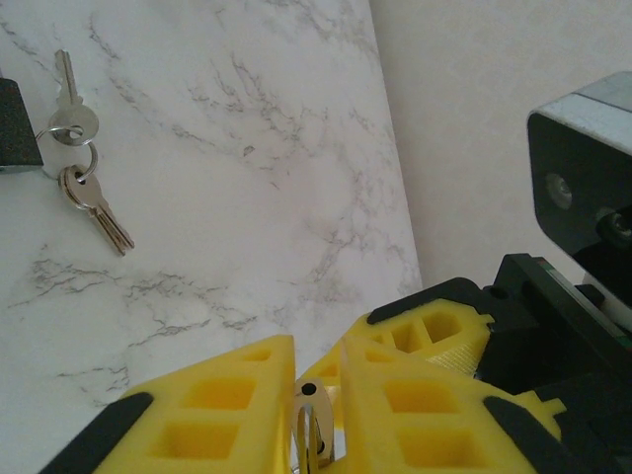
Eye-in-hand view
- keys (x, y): 87,185
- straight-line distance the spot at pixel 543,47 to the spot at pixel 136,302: 648 millimeters
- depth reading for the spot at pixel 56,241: 136 millimeters
